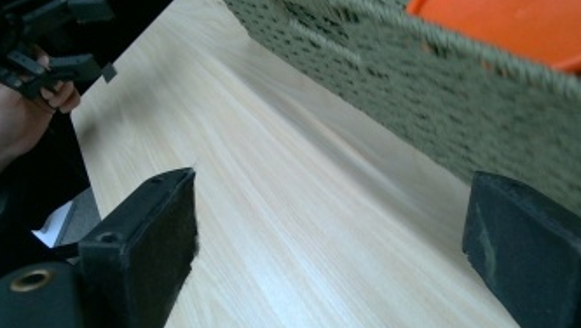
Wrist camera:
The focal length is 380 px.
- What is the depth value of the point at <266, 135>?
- around 32.9 centimetres
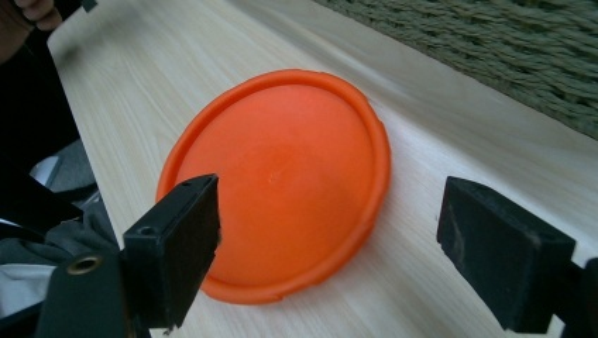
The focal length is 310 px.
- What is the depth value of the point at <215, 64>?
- around 28.0 centimetres
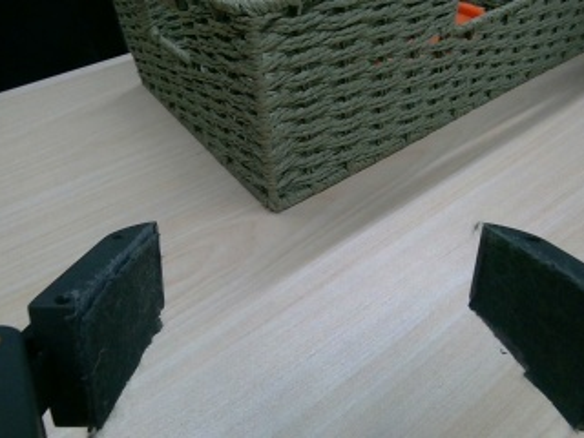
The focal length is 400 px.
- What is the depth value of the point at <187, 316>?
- around 20.2 centimetres
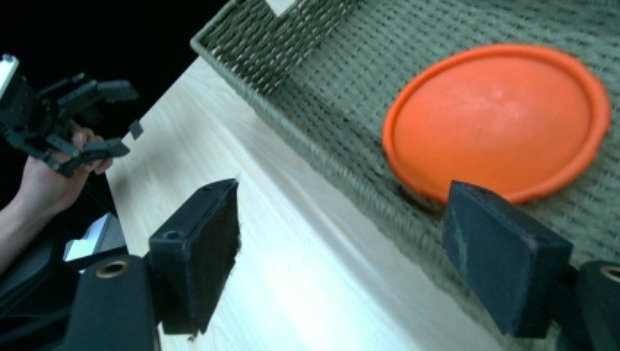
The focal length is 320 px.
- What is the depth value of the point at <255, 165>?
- around 37.0 centimetres
